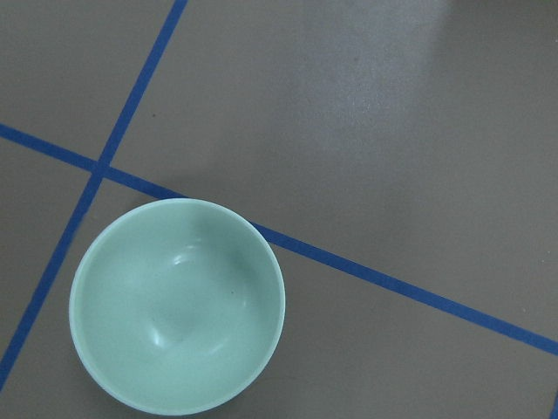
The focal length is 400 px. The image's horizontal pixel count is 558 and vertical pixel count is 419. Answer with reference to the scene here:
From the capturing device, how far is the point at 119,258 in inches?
10.72

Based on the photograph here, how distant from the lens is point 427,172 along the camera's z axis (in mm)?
325

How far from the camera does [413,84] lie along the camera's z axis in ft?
1.092

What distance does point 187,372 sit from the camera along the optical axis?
27.7 centimetres

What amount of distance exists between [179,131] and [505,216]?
27.1 cm

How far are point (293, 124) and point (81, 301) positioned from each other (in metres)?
0.200

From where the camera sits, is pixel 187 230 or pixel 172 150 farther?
pixel 172 150

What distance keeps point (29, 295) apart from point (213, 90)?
0.213m

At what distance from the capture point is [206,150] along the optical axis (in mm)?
322

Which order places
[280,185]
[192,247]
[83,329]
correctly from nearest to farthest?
[83,329], [192,247], [280,185]

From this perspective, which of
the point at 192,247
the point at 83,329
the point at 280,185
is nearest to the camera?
the point at 83,329

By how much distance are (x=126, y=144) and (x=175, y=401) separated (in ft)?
0.635

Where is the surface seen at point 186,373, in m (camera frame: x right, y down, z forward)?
(-0.064, 0.113, 0.276)

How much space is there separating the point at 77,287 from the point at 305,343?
166 mm

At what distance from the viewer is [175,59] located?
1.081 feet

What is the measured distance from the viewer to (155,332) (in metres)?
0.289

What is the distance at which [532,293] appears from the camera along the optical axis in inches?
12.46

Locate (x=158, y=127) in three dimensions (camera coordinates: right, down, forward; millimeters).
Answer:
(-97, -65, 323)

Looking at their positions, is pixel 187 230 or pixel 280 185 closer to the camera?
pixel 187 230

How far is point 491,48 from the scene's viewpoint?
339 millimetres

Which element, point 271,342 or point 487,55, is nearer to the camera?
point 271,342

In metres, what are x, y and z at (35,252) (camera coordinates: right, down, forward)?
(-0.187, 0.034, 0.308)
